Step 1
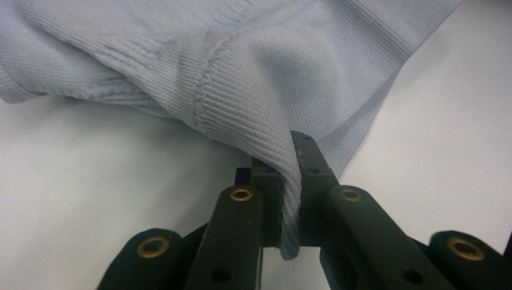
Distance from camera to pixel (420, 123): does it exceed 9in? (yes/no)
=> No.
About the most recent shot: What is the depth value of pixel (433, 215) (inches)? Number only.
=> 4.9
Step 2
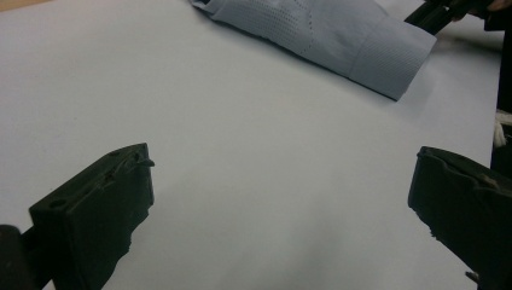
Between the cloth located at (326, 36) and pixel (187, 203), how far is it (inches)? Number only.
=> 8.4
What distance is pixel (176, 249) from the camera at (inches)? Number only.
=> 5.6
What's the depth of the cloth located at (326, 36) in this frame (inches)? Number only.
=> 10.5
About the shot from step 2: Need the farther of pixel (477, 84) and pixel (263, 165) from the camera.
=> pixel (477, 84)
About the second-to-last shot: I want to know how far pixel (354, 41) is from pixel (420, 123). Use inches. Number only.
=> 2.3
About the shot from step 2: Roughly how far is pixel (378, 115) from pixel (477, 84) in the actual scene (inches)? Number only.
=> 6.2
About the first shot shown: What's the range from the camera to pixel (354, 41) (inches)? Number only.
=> 5.4
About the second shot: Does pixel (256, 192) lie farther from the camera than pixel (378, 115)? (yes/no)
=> No.
